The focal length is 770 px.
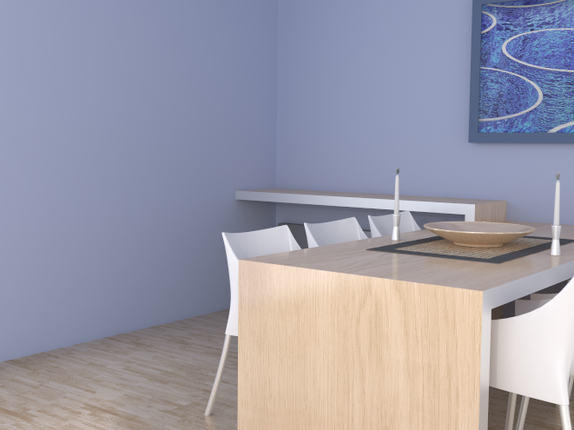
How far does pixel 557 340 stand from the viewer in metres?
2.39

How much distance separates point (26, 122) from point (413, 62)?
97.0 inches

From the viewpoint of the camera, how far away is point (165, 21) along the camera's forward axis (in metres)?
4.86

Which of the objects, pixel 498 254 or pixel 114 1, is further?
pixel 114 1

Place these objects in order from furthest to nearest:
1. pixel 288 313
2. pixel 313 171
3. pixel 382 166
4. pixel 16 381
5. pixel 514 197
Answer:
pixel 313 171
pixel 382 166
pixel 514 197
pixel 16 381
pixel 288 313

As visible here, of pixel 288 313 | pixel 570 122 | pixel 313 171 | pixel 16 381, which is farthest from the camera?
pixel 313 171

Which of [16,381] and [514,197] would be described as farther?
[514,197]

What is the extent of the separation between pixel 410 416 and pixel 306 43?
11.8ft

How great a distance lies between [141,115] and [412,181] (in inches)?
71.4

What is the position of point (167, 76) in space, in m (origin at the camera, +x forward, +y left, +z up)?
(4.90, 0.76, 0.88)

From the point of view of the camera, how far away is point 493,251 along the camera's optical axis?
326cm

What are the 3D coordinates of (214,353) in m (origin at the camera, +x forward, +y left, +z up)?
(4.30, 0.41, -0.77)

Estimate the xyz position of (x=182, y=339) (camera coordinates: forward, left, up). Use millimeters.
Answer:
(4622, 623, -743)

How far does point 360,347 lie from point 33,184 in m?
2.33

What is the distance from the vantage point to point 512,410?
2945mm

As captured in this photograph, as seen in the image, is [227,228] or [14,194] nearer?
[14,194]

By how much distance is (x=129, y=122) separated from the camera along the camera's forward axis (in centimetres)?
469

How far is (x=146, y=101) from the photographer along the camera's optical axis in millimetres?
4780

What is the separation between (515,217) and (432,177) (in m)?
0.61

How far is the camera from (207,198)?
5260 millimetres

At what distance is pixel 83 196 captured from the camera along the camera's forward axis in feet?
14.6

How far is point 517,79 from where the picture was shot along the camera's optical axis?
15.0ft

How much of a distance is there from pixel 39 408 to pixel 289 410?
1.22 metres
